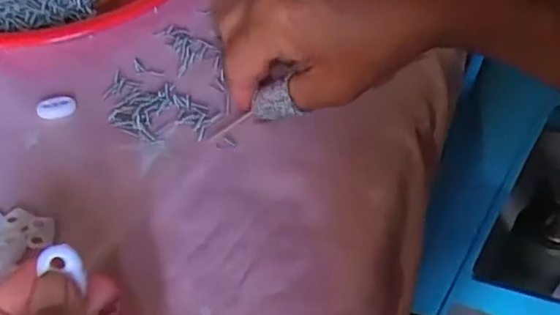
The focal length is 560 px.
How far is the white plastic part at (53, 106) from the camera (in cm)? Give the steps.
Endpoints: (36, 111), (76, 104)
Real size ≈ 2.5 cm
Size in the image = √((76 - 36)² + (111 - 104)²) = 41 px
Distance = focal length × real size / size in the image = 560 × 2.5 / 41 = 34.1 cm
